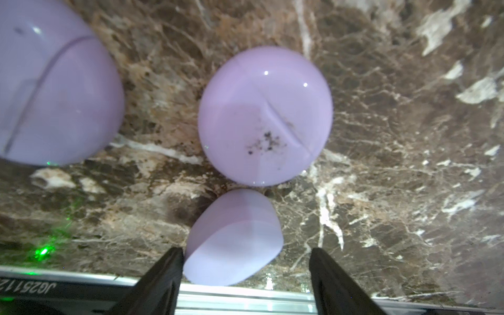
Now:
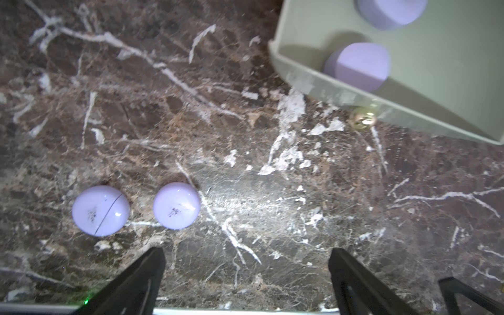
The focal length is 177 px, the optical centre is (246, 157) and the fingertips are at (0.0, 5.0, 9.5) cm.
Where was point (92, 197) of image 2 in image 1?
out of view
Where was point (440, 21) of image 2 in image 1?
out of view
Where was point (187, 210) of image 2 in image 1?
[300, 145]
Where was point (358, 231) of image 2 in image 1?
[490, 230]
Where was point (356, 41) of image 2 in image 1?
out of view
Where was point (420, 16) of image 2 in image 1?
out of view
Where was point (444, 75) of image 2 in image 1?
out of view
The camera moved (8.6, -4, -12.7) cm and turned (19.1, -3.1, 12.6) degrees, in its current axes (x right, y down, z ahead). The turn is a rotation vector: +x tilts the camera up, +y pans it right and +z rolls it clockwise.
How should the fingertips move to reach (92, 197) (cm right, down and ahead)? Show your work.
In image 1: out of view, so can't triangulate
Depth ≈ 17.1 cm
Right of the camera ≈ -15.0 cm
Down from the camera ≈ 3.7 cm
From the fingertips = (right, down, depth) - fingertips = (-15.0, 3.7, 17.1) - (0.0, 5.0, 9.5) = (-15.0, -1.3, 7.6) cm
Between the fingers? no
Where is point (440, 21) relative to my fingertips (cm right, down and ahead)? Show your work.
In image 1: out of view, so can't triangulate
Depth ≈ 17.1 cm
Right of the camera ≈ 18.9 cm
Down from the camera ≈ -12.3 cm
From the fingertips = (right, down, depth) - fingertips = (18.9, -12.3, 17.1) - (0.0, 5.0, 9.5) = (18.9, -17.3, 7.6) cm
Between the fingers? no
